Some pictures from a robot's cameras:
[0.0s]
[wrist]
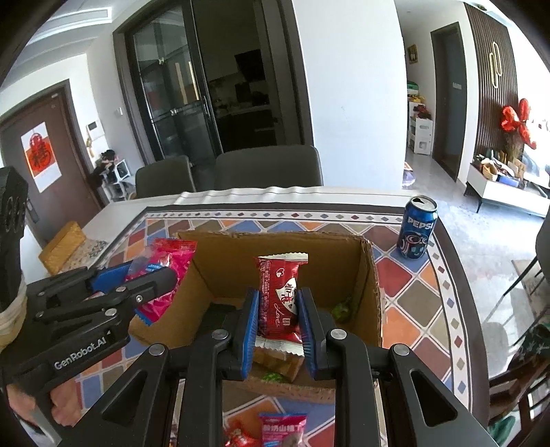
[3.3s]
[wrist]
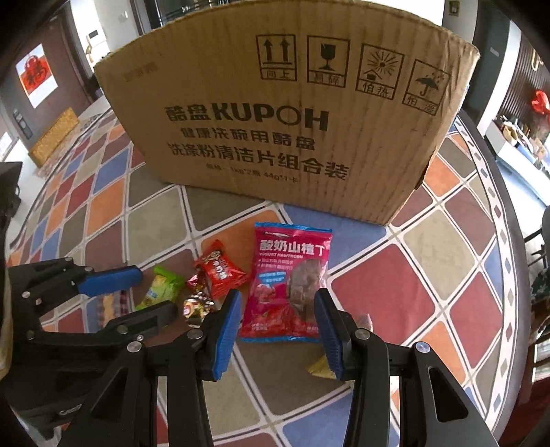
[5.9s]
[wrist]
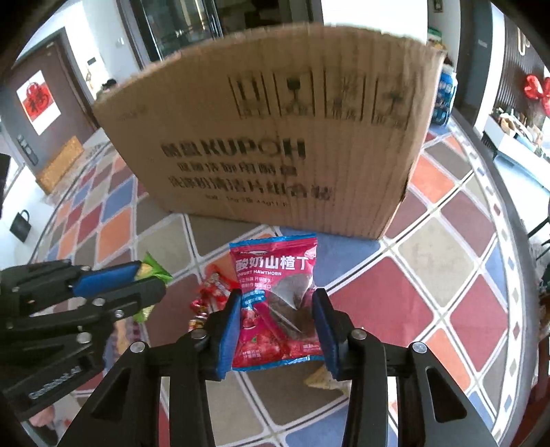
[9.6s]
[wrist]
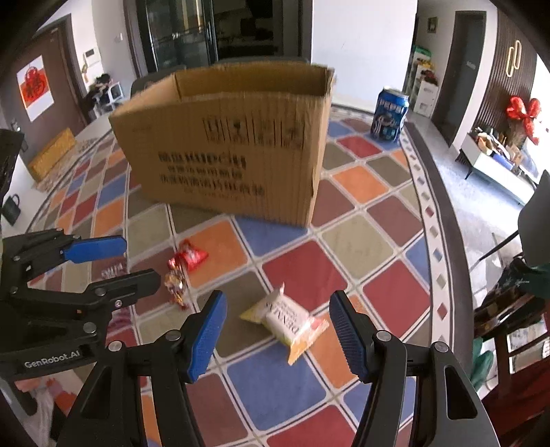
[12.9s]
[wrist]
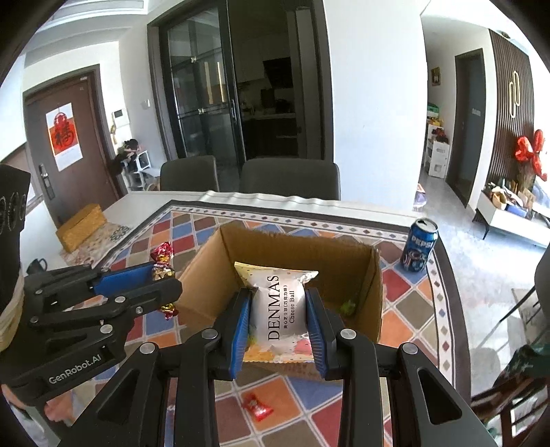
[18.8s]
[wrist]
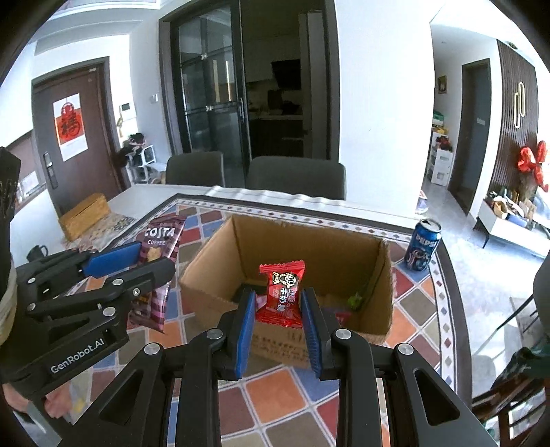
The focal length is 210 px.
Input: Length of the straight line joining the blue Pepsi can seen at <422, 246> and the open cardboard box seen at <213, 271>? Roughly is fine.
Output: 0.39 meters
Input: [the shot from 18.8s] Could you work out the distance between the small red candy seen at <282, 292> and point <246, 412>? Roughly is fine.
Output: 0.23 meters
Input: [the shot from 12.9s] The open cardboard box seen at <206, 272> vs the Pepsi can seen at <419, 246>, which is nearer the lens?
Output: the open cardboard box
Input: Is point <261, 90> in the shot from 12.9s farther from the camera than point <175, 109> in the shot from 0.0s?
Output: yes
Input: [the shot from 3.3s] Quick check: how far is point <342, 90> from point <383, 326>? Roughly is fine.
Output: 0.14 meters
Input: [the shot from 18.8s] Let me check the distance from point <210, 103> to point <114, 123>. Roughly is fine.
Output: 1.13 meters
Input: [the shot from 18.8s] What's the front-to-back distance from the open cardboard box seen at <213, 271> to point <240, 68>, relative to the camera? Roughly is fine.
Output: 0.91 meters
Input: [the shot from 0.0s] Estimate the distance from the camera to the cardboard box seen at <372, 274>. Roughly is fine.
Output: 0.17 meters
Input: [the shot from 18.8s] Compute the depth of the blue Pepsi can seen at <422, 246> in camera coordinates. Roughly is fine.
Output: 0.35 meters
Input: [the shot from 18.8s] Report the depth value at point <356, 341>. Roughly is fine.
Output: 0.07 meters
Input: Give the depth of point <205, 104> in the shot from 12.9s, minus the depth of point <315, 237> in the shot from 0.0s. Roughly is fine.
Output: 1.24 meters
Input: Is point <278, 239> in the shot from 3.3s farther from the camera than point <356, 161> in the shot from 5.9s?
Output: yes
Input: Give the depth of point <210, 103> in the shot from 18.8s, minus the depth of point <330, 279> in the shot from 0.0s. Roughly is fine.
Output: 1.24 meters
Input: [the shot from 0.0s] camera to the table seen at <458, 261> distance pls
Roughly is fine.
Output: 0.30 meters
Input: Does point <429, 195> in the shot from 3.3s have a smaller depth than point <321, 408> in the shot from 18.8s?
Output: yes
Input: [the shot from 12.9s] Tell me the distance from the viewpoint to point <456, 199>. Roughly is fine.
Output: 2.06 meters
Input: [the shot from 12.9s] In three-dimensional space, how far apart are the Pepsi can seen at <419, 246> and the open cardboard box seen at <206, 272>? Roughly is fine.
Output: 0.38 meters
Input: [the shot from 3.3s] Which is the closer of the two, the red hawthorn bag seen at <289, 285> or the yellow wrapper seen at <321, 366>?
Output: the yellow wrapper
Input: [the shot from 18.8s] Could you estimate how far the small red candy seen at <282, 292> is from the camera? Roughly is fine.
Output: 0.11 meters
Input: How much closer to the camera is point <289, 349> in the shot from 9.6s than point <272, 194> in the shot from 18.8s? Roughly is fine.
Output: 0.57 meters
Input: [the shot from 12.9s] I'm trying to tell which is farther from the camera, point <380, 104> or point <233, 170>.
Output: point <233, 170>
